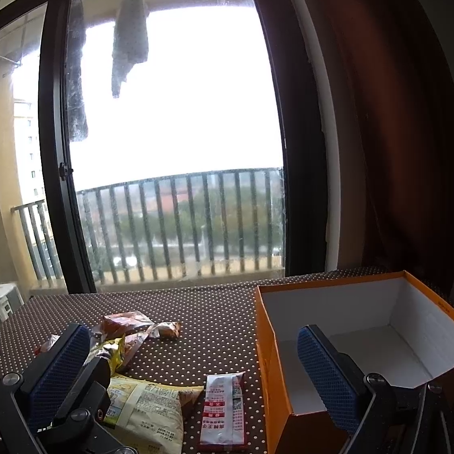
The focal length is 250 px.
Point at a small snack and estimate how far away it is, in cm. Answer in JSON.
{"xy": [169, 328], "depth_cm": 46.6}
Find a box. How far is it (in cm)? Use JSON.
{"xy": [395, 327], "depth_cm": 33.6}
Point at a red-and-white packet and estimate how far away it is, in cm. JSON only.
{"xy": [222, 414], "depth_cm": 26.8}
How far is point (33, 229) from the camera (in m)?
2.106
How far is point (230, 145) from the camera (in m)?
0.694
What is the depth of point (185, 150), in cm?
70.3
